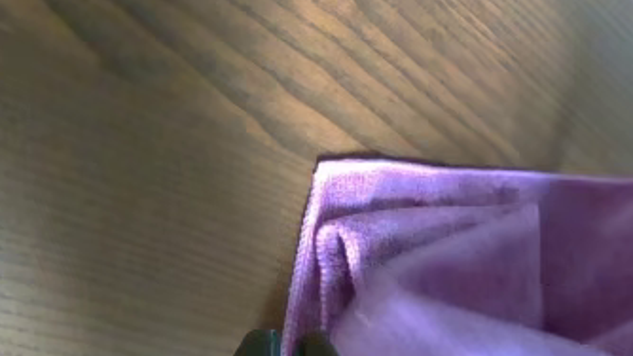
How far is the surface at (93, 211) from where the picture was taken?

8.0 inches.

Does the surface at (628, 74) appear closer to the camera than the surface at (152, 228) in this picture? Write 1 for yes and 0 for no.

0

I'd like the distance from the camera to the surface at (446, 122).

12.0 inches.

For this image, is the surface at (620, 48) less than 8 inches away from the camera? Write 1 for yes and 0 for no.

0

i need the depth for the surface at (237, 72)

9.1 inches.

